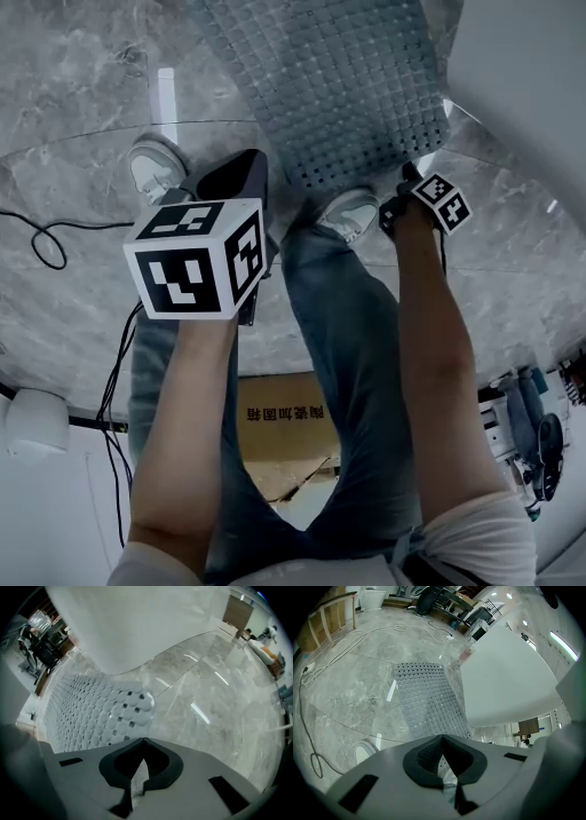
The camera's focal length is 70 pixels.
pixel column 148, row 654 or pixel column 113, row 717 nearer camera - Pixel column 113, row 717
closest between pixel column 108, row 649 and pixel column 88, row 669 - Pixel column 108, row 649
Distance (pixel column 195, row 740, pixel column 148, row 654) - 23.5 centimetres
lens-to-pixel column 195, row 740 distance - 10.7 centimetres
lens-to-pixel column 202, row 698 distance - 13.4 centimetres
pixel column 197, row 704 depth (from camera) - 13.2 centimetres
